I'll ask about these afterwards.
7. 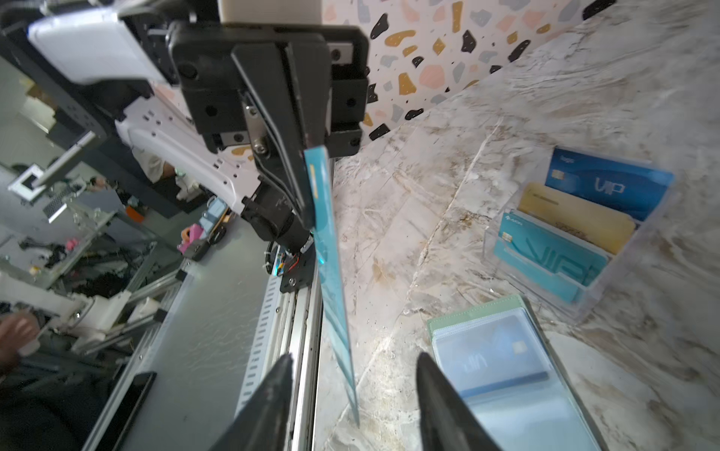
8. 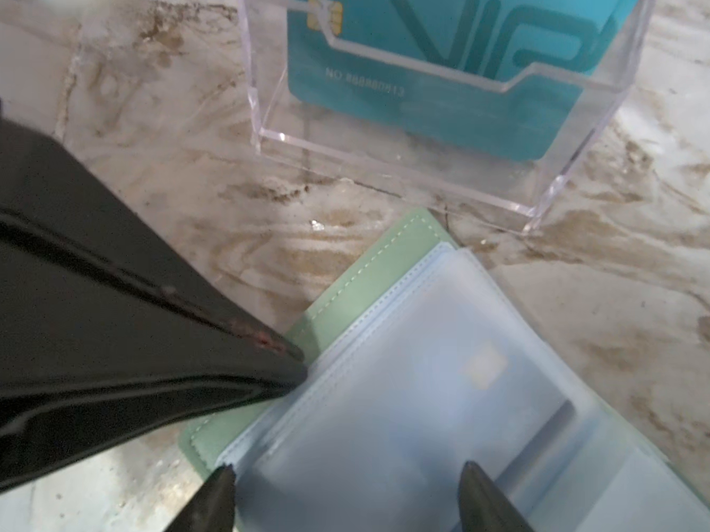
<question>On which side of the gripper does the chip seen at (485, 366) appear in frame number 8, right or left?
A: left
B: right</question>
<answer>B: right</answer>
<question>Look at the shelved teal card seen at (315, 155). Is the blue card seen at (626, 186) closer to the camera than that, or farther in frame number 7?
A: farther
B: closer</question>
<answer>A: farther</answer>
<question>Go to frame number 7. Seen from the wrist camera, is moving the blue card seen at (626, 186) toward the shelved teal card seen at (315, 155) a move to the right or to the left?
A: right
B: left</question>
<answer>B: left</answer>
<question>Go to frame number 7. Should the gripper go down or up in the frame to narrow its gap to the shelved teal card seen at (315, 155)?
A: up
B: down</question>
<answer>A: up</answer>
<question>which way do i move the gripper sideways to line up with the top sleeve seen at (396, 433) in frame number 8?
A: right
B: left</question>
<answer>A: right</answer>
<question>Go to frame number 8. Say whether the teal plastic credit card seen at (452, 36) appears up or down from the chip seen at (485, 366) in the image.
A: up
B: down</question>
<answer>A: up</answer>
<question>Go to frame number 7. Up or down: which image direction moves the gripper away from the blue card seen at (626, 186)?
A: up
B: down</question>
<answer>B: down</answer>
